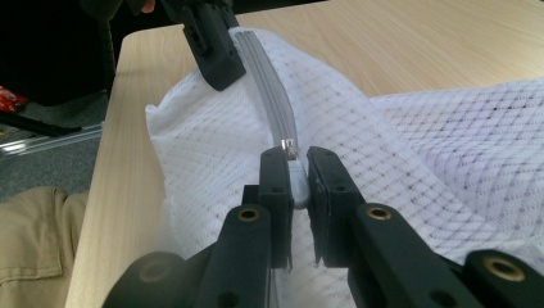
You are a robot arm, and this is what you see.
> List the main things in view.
Black grippers, white mesh bag, zipper, wooden table, grey carpet, part of someone's tan clothing
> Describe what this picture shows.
Black gripper fingers hold a small zipper slider on a white mesh bag, while another black gripper holds the bag's end above a light wooden table.
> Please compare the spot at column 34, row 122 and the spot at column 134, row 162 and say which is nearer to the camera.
spot at column 134, row 162
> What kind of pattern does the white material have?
It has a criss-cross, mesh-like pattern.
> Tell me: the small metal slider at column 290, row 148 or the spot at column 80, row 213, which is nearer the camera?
small metal slider at column 290, row 148
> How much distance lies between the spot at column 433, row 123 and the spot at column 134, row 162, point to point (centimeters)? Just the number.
23.2
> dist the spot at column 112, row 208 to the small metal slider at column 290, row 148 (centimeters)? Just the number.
15.5
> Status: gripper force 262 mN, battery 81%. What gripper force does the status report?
The gripper force is 262 mN.
